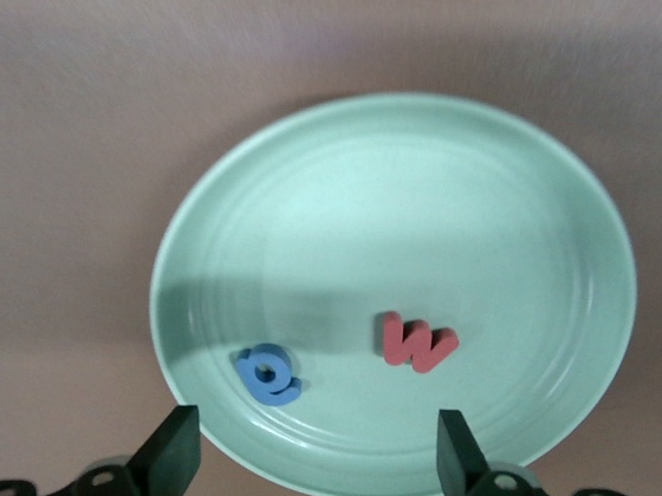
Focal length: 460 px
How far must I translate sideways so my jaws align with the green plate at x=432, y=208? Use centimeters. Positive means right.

+4.5

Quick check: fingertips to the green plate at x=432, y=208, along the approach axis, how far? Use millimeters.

33

